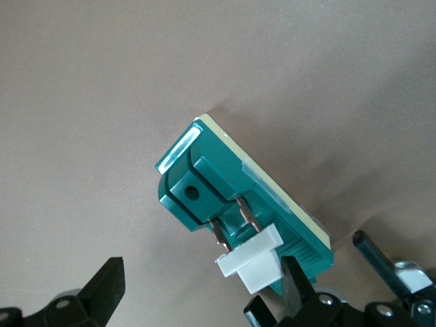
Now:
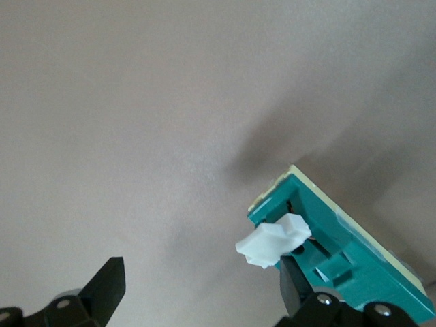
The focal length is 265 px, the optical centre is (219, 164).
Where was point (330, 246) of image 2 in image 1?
[223, 189]
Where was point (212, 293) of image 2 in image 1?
[133, 259]
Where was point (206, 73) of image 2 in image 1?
[116, 10]
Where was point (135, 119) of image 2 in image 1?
[44, 63]
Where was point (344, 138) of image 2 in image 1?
[254, 84]
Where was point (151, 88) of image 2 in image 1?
[60, 26]
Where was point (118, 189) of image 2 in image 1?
[32, 144]
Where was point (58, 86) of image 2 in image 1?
out of view
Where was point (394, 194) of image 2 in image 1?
[303, 145]
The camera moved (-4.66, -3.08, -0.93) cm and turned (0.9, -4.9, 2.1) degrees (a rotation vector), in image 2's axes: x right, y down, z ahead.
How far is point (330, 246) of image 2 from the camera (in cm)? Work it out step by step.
In image 1: (223, 189)
Lens distortion: small
Corrected for the turn = (223, 189) rotated by (-0.9, 4.9, -2.1) degrees = (247, 193)
Disparity in x = 247 - 330 = -83 px
Pixels from centre = 247 - 219 = 28 px
Depth = (focal length × move right - pixels from centre × move ahead) / disparity = (265 × (-4.66) - 28 × (-0.93)) / (-83) = (-1234.9 - (-26.04)) / (-83) = -1208.86 / (-83) = 14.6 cm
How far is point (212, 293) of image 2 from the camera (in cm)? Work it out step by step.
In image 1: (133, 259)
Lens distortion: small
Corrected for the turn = (133, 259) rotated by (-0.9, 4.9, -2.1) degrees = (161, 264)
Disparity in x = 161 - 212 = -51 px
Pixels from centre = 161 - 219 = -58 px
Depth = (focal length × move right - pixels from centre × move ahead) / disparity = (265 × (-4.66) - (-58) × (-0.93)) / (-51) = (-1234.9 - 53.94) / (-51) = -1288.84 / (-51) = 25.3 cm
